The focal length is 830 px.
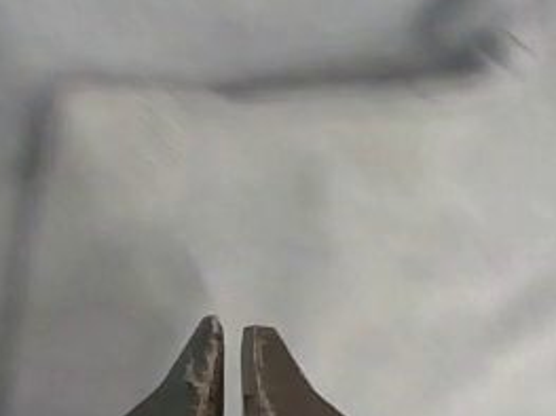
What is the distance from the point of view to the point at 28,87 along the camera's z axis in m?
0.158

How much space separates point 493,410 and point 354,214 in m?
0.074

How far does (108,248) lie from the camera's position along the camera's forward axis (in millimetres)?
170

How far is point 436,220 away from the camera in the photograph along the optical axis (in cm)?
20.6

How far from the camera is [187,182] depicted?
17.5cm

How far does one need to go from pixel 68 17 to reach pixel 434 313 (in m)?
0.114

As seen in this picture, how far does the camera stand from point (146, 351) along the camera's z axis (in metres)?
0.177

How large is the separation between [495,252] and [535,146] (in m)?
0.029

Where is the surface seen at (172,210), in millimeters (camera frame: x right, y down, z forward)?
(-22, 1, 175)

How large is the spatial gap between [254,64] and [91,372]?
74 mm

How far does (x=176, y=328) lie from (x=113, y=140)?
0.043m

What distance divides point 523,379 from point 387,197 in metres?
0.071

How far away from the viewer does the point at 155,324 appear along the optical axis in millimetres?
177

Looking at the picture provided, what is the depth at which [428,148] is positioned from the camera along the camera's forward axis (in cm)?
20.2

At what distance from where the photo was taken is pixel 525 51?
0.689ft

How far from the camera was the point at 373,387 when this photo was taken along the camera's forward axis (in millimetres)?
206

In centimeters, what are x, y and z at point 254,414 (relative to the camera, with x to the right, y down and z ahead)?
(-0.3, 2.5, 10.0)

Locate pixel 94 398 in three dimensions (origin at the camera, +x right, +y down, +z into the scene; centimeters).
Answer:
(-3.9, 4.0, 17.3)
